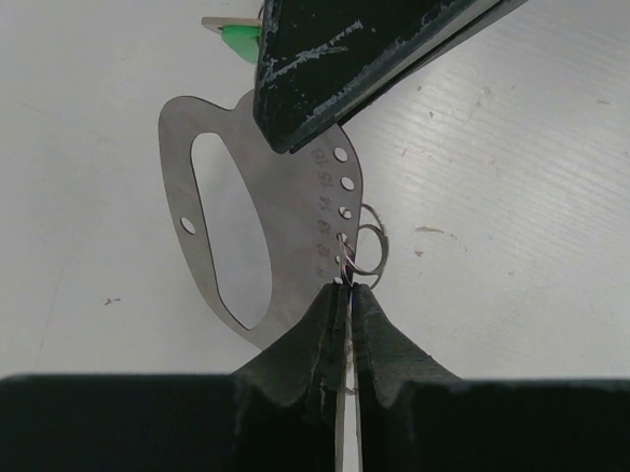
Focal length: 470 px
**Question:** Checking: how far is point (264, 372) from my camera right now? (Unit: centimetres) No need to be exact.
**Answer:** about 8 centimetres

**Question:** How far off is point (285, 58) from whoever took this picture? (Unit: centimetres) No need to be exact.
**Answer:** about 10 centimetres

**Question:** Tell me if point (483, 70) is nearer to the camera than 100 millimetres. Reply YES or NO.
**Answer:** NO

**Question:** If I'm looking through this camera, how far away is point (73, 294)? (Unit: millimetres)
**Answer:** about 324 millimetres

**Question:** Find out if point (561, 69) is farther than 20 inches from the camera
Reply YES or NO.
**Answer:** NO

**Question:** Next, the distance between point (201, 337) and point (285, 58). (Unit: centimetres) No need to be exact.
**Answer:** about 25 centimetres

